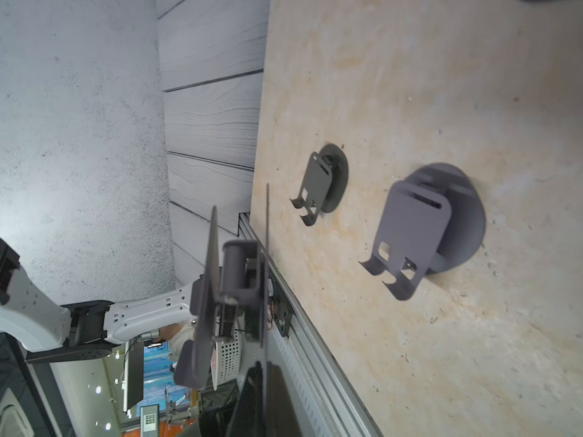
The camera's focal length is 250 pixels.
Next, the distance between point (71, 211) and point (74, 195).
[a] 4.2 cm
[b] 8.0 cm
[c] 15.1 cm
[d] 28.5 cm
a
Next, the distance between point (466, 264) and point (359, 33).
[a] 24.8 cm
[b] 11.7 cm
a
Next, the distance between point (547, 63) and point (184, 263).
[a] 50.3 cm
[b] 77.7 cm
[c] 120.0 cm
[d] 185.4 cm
b
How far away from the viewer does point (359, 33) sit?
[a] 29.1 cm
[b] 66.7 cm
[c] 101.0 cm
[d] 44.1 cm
a
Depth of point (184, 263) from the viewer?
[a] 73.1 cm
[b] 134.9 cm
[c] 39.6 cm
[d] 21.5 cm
a
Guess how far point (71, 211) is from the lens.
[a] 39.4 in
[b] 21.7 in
b
